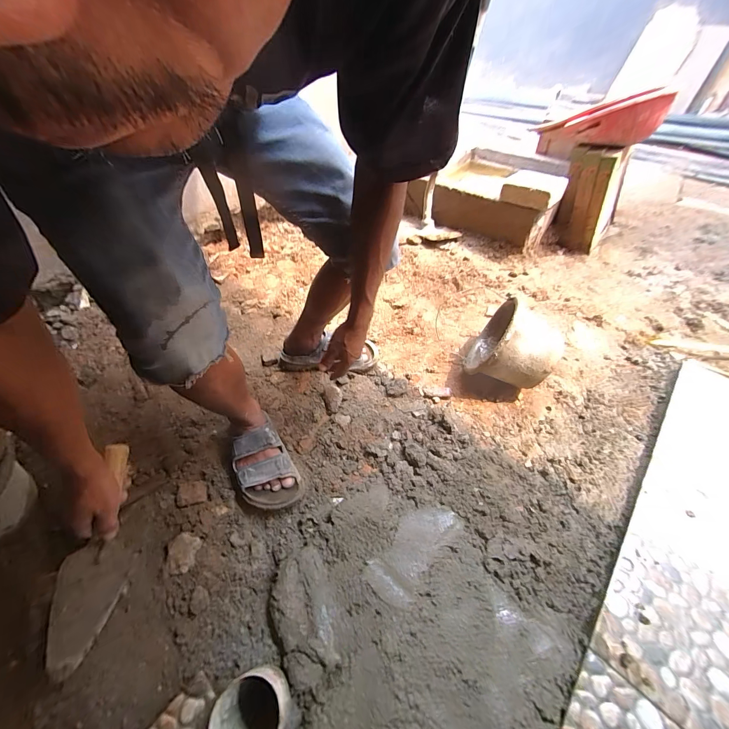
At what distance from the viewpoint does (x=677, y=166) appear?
5.974 ft

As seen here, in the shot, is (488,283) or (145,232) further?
(488,283)

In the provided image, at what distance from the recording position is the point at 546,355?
702 mm

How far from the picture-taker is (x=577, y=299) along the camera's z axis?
1.167 metres

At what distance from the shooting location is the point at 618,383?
825 mm

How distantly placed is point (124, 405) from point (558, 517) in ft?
3.320

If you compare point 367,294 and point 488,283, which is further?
point 488,283

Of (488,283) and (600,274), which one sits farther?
(600,274)

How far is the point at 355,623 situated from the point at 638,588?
47.6 cm

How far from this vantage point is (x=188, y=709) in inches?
16.57

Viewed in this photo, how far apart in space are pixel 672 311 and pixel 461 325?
878 mm

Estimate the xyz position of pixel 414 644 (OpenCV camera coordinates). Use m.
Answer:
(0.076, 0.425, 0.471)

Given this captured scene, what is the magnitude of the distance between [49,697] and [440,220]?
1709mm

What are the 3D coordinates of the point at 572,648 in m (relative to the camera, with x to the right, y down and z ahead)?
(0.317, 0.433, 0.474)

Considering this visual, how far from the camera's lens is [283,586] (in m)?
0.510

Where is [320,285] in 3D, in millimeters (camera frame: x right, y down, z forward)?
(-90, -163, 640)

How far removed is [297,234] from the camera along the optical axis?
53.14 inches

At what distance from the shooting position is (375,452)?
0.679m

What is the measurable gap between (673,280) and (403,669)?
1.574 metres

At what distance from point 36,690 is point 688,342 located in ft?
6.091

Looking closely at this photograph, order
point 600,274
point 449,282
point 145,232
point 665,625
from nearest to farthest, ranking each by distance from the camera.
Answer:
1. point 145,232
2. point 665,625
3. point 449,282
4. point 600,274

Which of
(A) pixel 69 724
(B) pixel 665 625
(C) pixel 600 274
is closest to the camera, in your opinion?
(A) pixel 69 724

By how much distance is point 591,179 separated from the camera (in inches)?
48.47
